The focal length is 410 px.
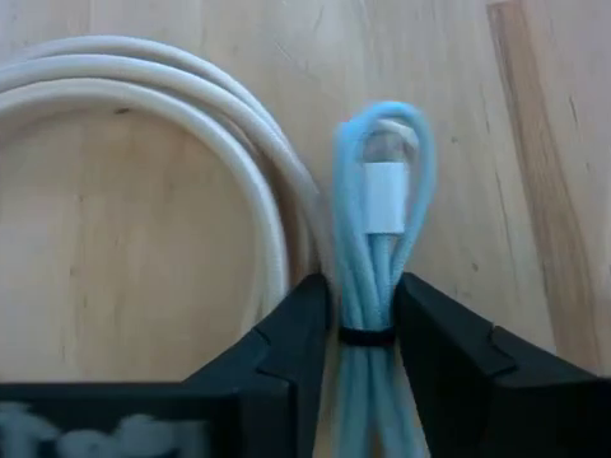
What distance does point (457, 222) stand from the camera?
0.322 feet

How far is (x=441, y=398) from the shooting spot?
0.263 ft

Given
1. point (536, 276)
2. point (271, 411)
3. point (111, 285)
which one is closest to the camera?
point (271, 411)

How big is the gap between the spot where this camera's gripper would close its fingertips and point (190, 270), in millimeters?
48

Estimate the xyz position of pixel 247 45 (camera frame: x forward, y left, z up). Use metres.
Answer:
(0.121, 0.017, 0.053)

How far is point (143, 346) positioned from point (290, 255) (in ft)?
0.151

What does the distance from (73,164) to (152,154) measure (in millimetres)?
24

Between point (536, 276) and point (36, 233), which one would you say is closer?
point (536, 276)

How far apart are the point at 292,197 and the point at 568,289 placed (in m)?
0.069

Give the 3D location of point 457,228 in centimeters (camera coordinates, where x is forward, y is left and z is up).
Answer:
(9.8, -3.7, 0.0)

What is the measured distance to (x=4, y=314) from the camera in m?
0.123

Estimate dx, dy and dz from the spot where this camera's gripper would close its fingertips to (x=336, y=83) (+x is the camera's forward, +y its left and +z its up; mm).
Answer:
(4, 9, 58)

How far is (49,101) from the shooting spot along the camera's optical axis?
0.116 metres

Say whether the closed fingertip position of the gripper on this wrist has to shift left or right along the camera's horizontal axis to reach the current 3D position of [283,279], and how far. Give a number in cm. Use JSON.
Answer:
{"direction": "left", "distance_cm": 2.3}

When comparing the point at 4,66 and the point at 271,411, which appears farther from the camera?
the point at 4,66

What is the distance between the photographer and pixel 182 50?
0.381 feet

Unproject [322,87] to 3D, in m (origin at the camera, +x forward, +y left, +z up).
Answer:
(0.113, -0.005, 0.039)

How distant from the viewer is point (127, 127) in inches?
4.70

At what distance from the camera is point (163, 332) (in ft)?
0.359

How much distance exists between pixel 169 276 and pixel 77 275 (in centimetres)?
2.8

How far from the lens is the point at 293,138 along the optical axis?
10.9 cm

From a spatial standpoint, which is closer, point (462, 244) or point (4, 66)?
point (462, 244)

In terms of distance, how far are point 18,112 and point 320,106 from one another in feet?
0.274

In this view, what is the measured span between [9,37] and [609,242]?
0.185 metres

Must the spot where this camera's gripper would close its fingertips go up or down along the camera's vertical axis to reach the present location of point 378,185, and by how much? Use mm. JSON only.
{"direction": "up", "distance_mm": 29}

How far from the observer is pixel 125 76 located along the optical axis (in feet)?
0.369

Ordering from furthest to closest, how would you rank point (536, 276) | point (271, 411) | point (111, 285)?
point (111, 285)
point (536, 276)
point (271, 411)
